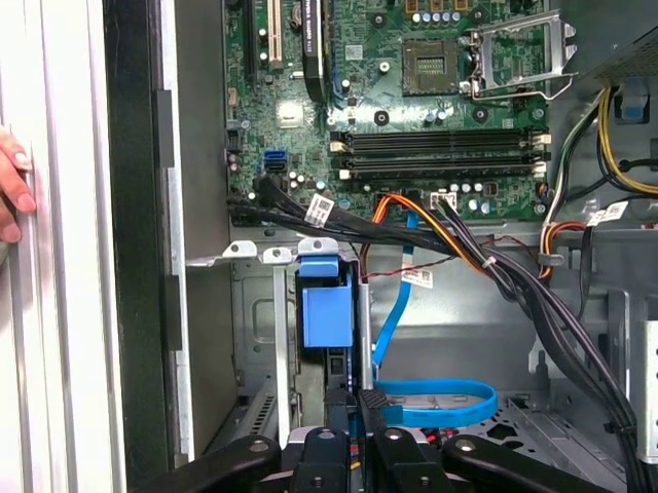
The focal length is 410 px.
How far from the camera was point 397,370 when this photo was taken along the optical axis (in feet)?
1.113

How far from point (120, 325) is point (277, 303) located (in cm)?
6.4

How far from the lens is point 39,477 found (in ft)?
1.162

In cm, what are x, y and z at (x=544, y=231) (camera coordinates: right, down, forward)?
(16.1, -1.4, 29.9)

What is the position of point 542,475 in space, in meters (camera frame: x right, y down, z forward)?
(0.052, 0.054, 0.096)

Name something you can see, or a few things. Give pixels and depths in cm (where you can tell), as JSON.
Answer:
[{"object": "motherboard", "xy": [411, 103], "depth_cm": 31.4}, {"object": "blue flat cable", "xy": [442, 418]}, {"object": "drive cage", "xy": [258, 250]}, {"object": "disk", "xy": [321, 313], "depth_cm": 17.9}]

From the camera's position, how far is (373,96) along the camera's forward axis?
315mm

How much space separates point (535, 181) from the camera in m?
0.312

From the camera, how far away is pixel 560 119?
1.046 ft

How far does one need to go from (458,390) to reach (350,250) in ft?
0.361

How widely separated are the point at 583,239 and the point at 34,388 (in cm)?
44.5

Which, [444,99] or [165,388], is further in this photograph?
[444,99]

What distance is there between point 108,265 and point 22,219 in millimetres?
86

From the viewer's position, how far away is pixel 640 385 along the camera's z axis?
0.569ft

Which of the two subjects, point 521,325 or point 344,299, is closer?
point 344,299

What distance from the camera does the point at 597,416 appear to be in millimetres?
263

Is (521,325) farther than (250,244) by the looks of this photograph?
Yes

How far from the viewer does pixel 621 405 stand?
0.200 metres
